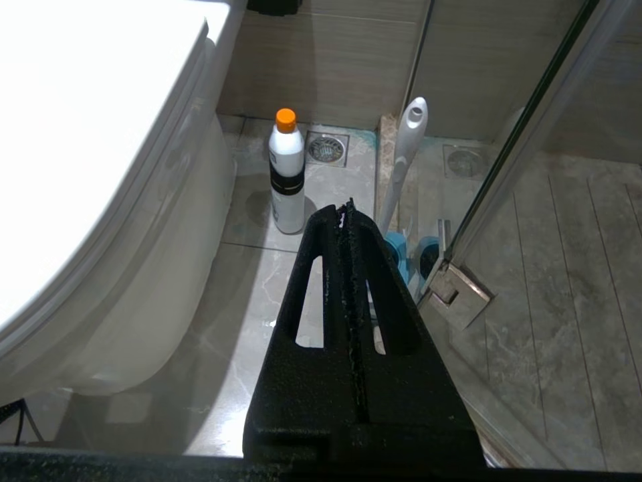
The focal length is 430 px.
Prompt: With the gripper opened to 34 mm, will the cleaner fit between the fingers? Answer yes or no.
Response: No

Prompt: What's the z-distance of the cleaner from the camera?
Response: 743 mm

